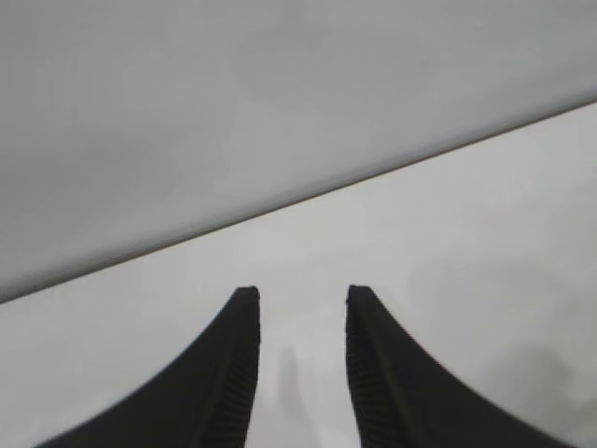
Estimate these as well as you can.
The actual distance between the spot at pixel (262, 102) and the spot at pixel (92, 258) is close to 14.3 cm.
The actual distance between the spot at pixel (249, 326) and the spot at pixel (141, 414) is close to 3.4 cm.
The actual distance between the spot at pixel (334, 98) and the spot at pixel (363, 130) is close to 4.1 cm.
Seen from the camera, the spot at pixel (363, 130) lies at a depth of 30.4 cm.
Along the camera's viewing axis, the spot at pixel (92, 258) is 29.4 cm out.
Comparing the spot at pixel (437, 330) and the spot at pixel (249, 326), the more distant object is the spot at pixel (437, 330).
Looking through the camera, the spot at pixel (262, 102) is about 25.0 cm away.
